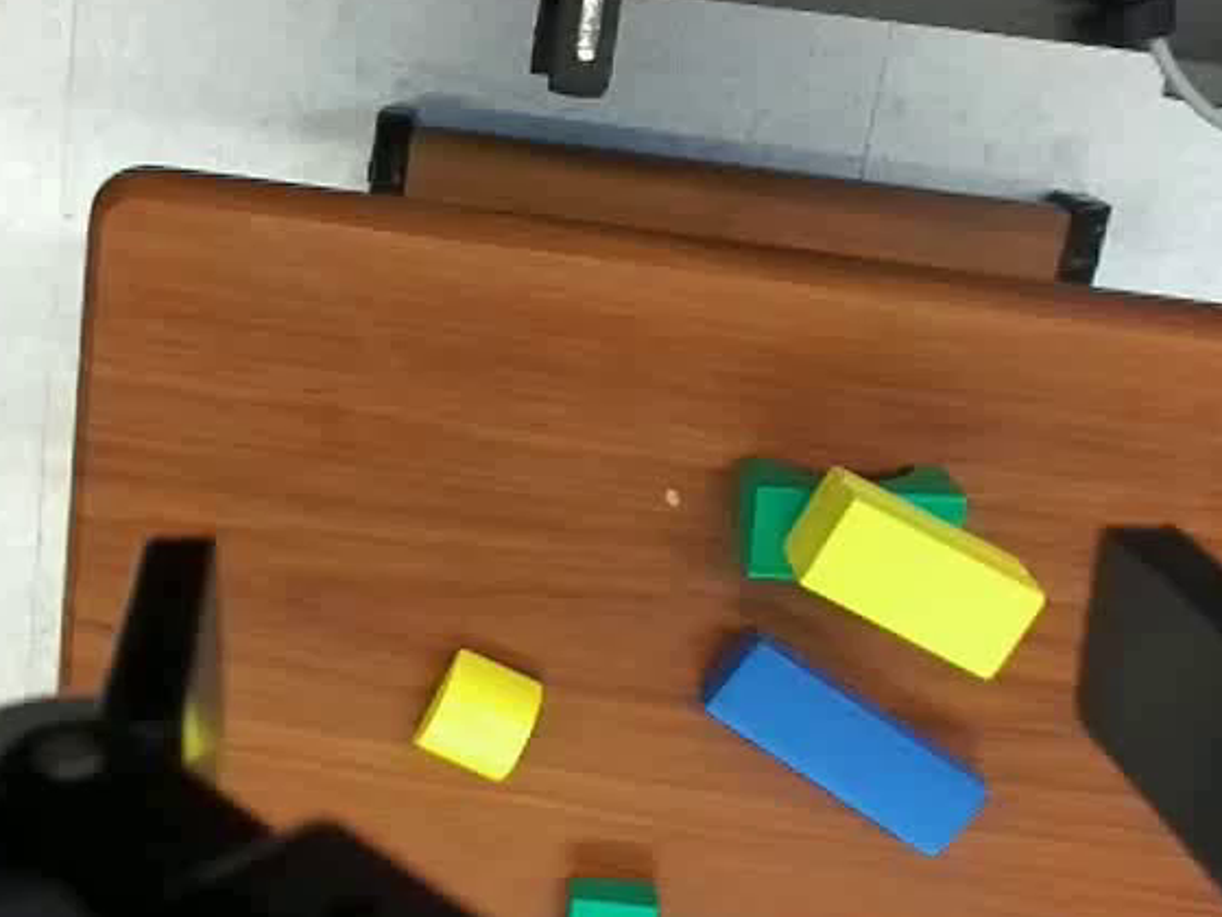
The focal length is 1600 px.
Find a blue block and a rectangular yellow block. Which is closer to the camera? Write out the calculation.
Blue block: pixel (773, 697), depth ≈ 52.2 cm
Rectangular yellow block: pixel (900, 566), depth ≈ 44.8 cm
Depths: 44.8 < 52.2
Closer: rectangular yellow block
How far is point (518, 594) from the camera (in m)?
0.538
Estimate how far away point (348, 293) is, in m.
0.515
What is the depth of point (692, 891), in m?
0.565
